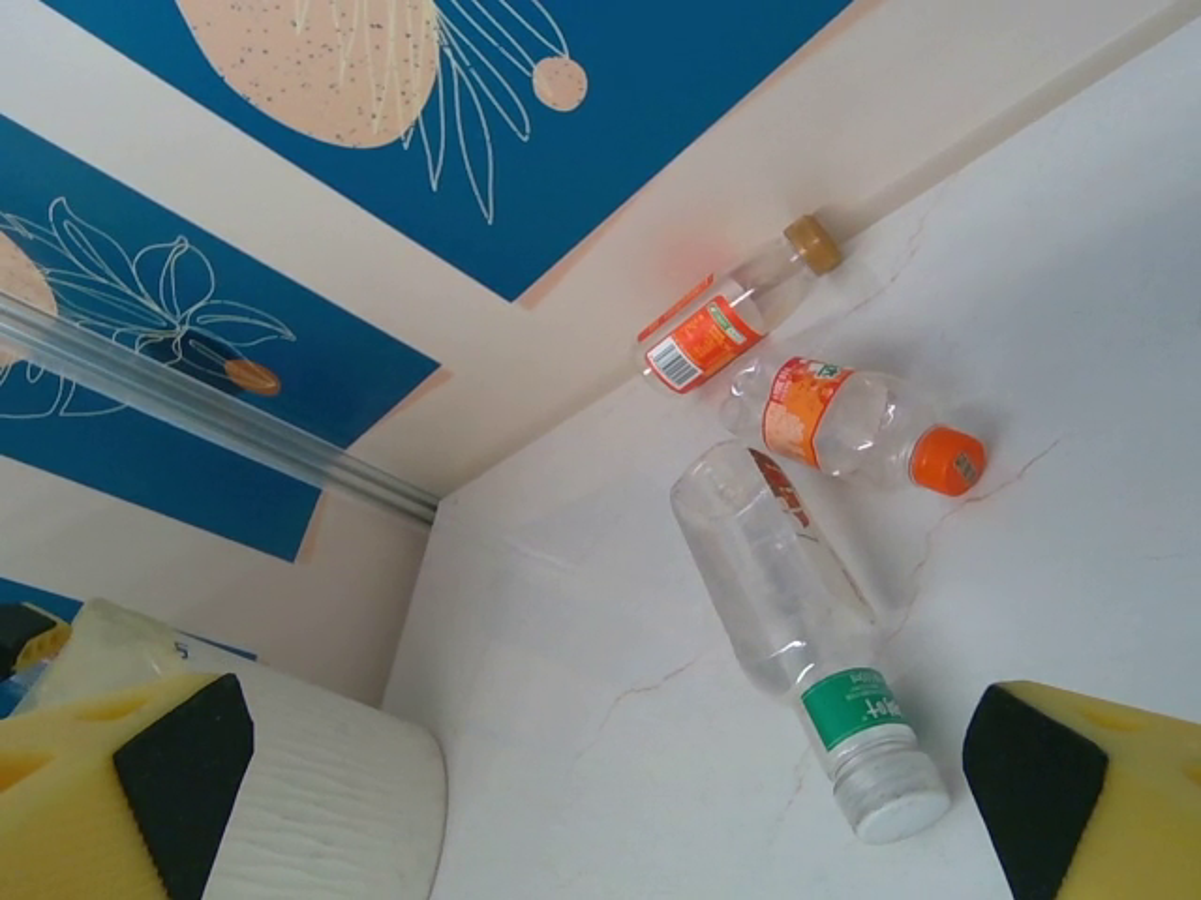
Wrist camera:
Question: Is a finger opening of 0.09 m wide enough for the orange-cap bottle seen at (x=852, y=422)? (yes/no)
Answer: yes

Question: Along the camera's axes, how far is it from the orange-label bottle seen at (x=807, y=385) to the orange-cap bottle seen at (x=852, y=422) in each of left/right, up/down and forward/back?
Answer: right by 0.015 m, down by 0.021 m, back by 0.027 m

